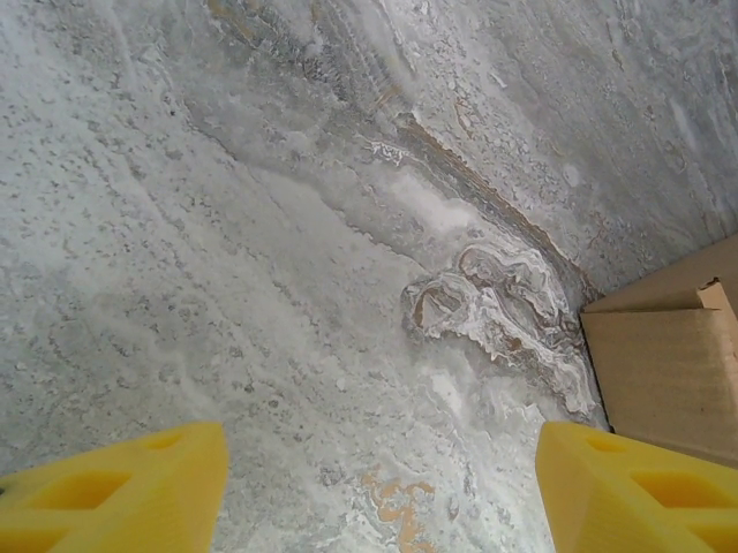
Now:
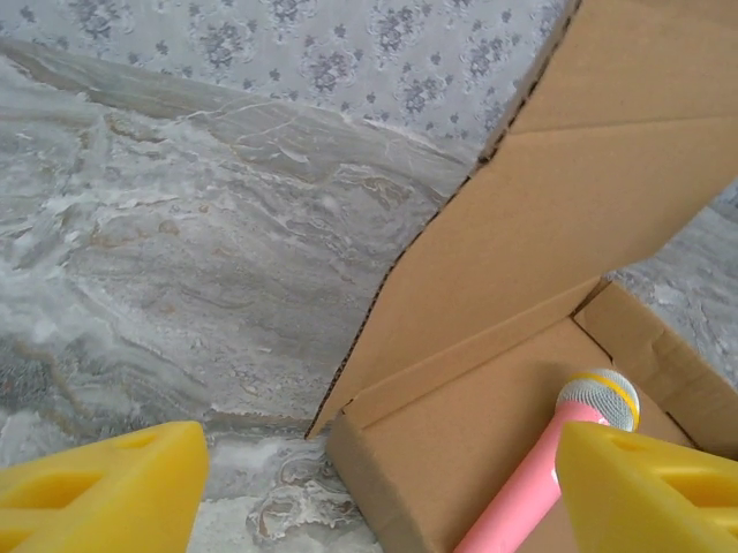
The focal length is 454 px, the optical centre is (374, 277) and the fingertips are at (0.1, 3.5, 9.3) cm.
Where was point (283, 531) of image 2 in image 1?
[439, 331]
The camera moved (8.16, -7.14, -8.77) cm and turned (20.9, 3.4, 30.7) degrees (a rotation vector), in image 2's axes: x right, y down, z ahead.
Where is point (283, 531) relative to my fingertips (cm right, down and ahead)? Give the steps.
In image 1: (439, 331)
Lens distortion: small
Corrected for the turn = (439, 331) rotated by (-20.9, -3.4, -30.7) degrees = (484, 465)
Parallax in x = 484 − 283 = 201 px
Pixels from centre = 484 − 374 = 110 px
Depth = (focal length × move right − pixels from centre × move ahead) / parallax = (454 × 8.16 − 110 × (-8.77)) / 201 = (3704.64 − (-964.7)) / 201 = 4669.34 / 201 = 23.2 cm
Right of the camera ≈ -4.7 cm
Down from the camera ≈ 13.2 cm
From the fingertips = (right, down, depth) − fingertips = (-4.7, 13.2, 23.2) − (0.1, 3.5, 9.3) = (-4.8, 9.7, 13.9) cm
Between the fingers? no
